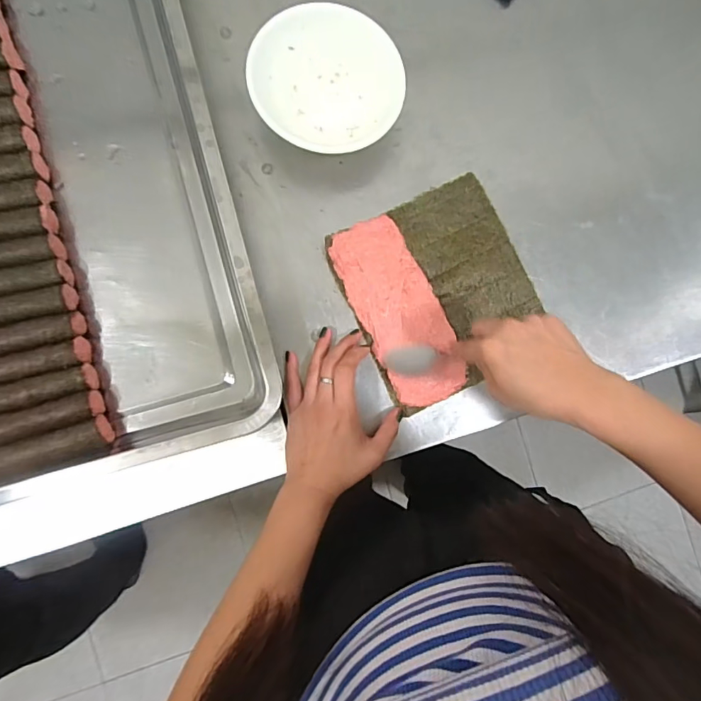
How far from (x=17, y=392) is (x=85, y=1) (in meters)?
0.382

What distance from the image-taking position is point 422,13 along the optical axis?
1.656 ft

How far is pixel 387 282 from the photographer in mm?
474

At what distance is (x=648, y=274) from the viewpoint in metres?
0.498

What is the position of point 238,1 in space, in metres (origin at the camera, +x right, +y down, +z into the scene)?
(-0.112, -0.360, 0.502)

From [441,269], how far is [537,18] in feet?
1.012

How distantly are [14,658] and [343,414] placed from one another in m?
0.717

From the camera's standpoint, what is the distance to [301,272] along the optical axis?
1.580 feet

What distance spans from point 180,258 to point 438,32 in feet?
1.200

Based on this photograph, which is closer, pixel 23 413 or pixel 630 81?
pixel 23 413

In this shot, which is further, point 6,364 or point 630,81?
point 630,81

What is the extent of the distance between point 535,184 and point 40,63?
1.666ft

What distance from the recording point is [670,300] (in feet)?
1.619

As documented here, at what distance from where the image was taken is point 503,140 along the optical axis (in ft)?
1.661

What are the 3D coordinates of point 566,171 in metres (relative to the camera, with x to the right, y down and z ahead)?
(0.243, -0.200, 0.505)

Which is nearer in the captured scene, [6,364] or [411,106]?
[6,364]

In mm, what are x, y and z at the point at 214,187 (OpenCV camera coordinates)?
(-117, -145, 434)

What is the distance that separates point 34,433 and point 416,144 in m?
0.453

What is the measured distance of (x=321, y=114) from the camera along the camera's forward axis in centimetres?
48.3

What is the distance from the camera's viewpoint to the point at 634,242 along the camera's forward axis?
1.641ft

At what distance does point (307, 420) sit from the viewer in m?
0.444
